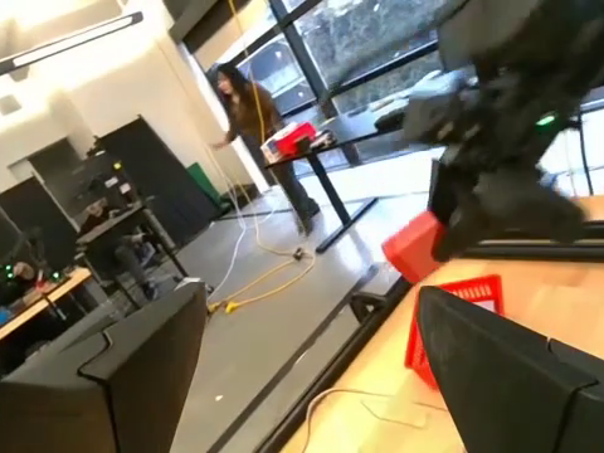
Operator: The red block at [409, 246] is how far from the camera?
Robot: 35.6 cm
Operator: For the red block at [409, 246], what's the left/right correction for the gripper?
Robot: right 10.9 cm
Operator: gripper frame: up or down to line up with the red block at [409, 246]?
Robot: down
